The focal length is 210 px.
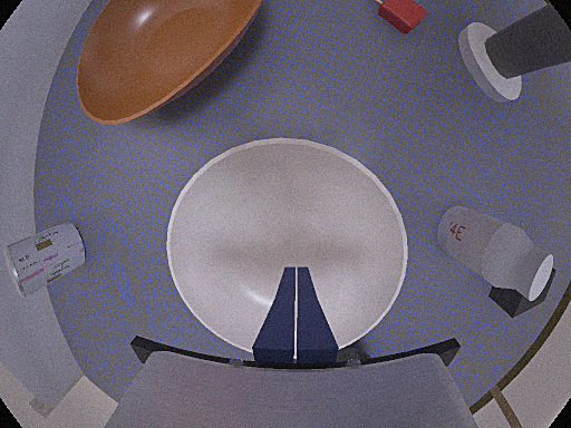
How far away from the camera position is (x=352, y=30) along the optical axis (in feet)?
0.40

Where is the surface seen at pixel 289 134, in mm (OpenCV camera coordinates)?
(3, -59, 149)

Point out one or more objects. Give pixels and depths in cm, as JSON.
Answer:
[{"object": "bottle", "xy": [495, 251], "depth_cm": 8.3}, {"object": "bowl", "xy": [279, 226], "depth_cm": 16.1}, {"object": "can", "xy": [60, 254], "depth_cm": 15.1}, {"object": "plug", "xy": [402, 13], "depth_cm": 9.8}]

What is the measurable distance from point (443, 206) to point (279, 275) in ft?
0.51

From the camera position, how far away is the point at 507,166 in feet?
0.43

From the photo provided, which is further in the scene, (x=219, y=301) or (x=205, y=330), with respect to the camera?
(x=205, y=330)

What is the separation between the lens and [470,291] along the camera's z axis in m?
0.16

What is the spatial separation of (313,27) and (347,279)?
0.21 meters

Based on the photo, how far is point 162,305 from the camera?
0.20 m

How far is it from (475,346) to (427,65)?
380 millimetres

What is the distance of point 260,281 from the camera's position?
6.82 inches

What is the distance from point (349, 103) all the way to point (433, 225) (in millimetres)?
125

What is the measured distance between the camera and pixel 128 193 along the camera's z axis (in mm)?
171

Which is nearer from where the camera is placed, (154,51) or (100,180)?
(154,51)

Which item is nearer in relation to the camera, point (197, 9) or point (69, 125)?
point (197, 9)

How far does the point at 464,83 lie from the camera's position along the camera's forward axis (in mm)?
119

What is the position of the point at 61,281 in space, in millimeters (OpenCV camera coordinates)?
(-444, 134, 232)

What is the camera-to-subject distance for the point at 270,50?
13.3 centimetres
